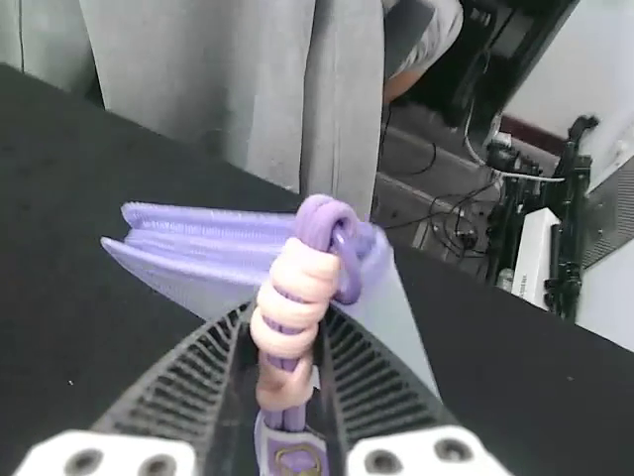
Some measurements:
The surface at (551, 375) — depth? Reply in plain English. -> The depth is 0.358 m.
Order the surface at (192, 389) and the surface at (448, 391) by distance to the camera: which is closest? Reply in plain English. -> The surface at (192, 389) is closest.
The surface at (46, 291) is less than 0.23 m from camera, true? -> no
